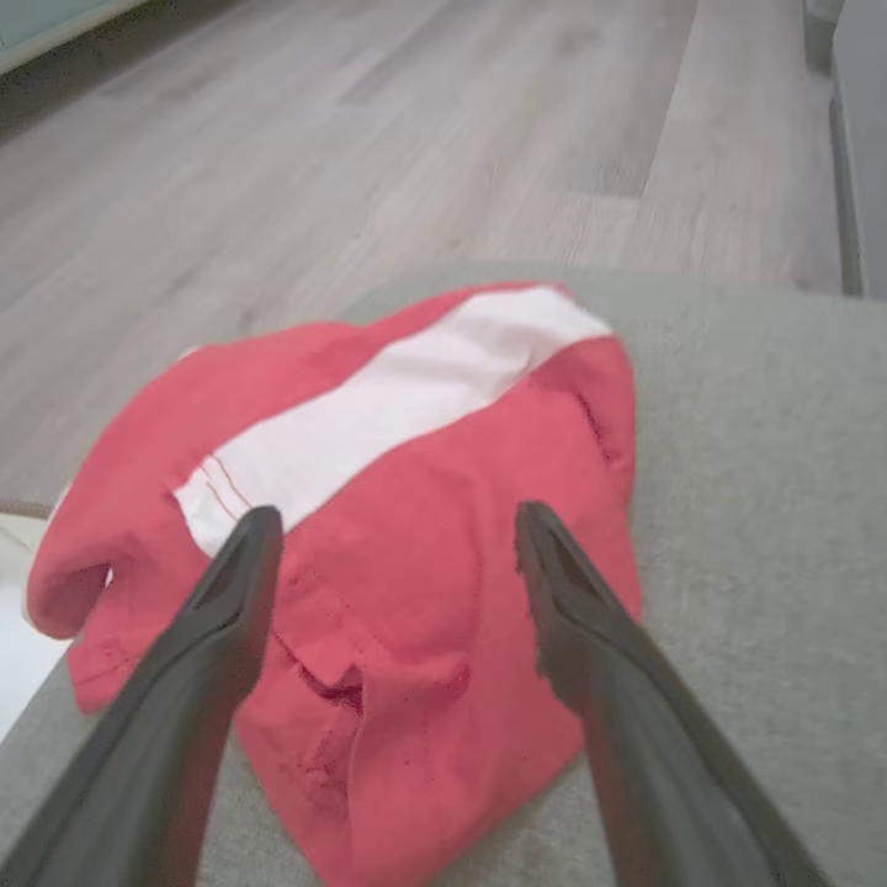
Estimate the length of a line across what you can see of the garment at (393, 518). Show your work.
Real span ≈ 17.5 cm
Edges: (238, 736), (559, 287)
Span in pixels = √((559 - 238)² + (736 - 287)²) = 552 px
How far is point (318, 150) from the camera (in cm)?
128.2
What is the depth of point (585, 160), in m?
1.106
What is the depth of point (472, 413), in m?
0.195
